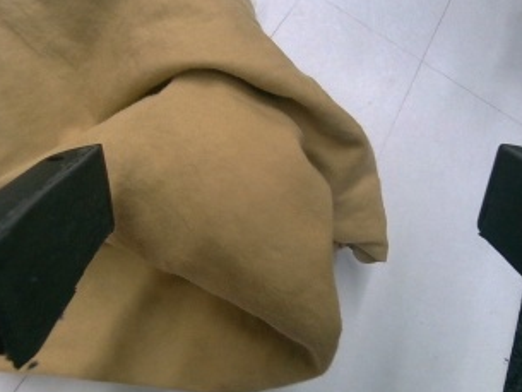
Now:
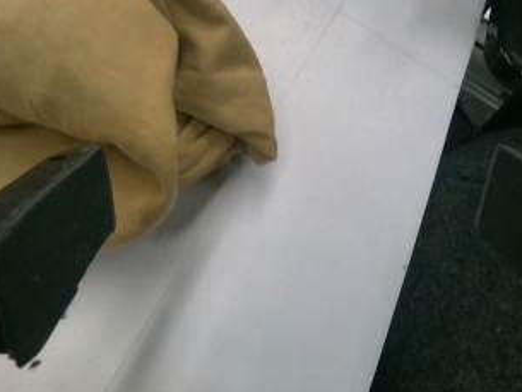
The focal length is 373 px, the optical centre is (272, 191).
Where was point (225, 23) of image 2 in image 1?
[359, 145]
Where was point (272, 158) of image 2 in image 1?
[381, 260]
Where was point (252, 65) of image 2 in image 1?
[371, 173]
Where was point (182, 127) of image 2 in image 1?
hidden
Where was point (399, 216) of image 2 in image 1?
[498, 301]
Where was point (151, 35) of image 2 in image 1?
[310, 200]
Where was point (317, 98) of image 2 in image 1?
[407, 167]
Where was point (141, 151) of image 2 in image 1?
[302, 338]
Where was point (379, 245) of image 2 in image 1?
[479, 336]
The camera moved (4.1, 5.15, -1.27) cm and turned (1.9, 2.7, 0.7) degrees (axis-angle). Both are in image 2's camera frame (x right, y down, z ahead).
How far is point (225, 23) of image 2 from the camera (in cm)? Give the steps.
Same point in image 1: (359, 145)
Lens distortion: small
With the camera's turn undone = (359, 145) rotated by (-1.9, -2.7, -0.7) degrees = (340, 157)
Parallax in y = 157 - 23 = 134 px
Pixels from centre = 157 - 191 = -34 px
Depth = (focal length * move down - pixels from centre * move ahead) / parallax = (373 * 5.15 - (-34) * (-1.27)) / 134 = (1920.95 - 43.18) / 134 = 1877.77 / 134 = 14.0 cm
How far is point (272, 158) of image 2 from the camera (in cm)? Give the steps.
Same point in image 1: (381, 260)
Lens distortion: small
With the camera's turn undone = (381, 260) rotated by (-1.9, -2.7, -0.7) degrees = (364, 271)
Parallax in y = 271 - 158 = 113 px
Pixels from centre = 271 - 191 = 80 px
Depth = (focal length * move down - pixels from centre * move ahead) / parallax = (373 * 5.15 - 80 * (-1.27)) / 113 = (1920.95 - (-101.6)) / 113 = 2022.55 / 113 = 17.9 cm
